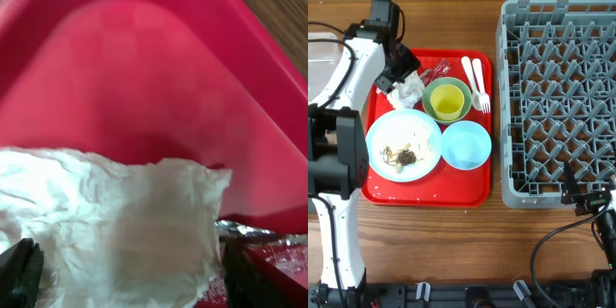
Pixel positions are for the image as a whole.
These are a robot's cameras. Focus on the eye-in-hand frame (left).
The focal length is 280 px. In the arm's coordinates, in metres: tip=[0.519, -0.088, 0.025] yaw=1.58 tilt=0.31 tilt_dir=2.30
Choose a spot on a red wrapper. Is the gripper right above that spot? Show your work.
Red wrapper: pixel (294, 244)
Where the gripper would land: (122, 233)
Offset right in the image ~ 0.098 m
Offset up in the image ~ -0.027 m
Image right, in the arm's axes = (cos(yaw), sin(yaw)) = (cos(1.58), sin(1.58)) = (-0.009, 1.000)
Image up, in the arm's axes = (-sin(yaw), cos(yaw)) = (-1.000, -0.009)
Move = offset right * image right + offset up * image up = 0.098 * (-0.009, 1.000) + (-0.027) * (-1.000, -0.009) = (0.026, 0.098) m
Target = tip + move = (0.519, -0.088) + (0.026, 0.098) = (0.545, 0.010) m
Length of the move = sqrt(0.026**2 + 0.098**2) = 0.101 m
Lined up (within 0.02 m)? 0.101 >= 0.02, so no
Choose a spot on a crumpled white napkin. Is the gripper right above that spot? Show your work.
Crumpled white napkin: pixel (81, 215)
Where the gripper would land: (122, 233)
Offset right in the image ~ -0.015 m
Offset up in the image ~ 0.006 m
Image right, in the arm's axes = (cos(yaw), sin(yaw)) = (cos(1.58), sin(1.58)) = (-0.009, 1.000)
Image up, in the arm's axes = (-sin(yaw), cos(yaw)) = (-1.000, -0.009)
Move = offset right * image right + offset up * image up = -0.015 * (-0.009, 1.000) + 0.006 * (-1.000, -0.009) = (-0.006, -0.015) m
Target = tip + move = (0.519, -0.088) + (-0.006, -0.015) = (0.513, -0.103) m
Length of the move = sqrt((-0.006)**2 + (-0.015)**2) = 0.016 m
Lined up (within 0.02 m)? 0.016 < 0.02, so yes
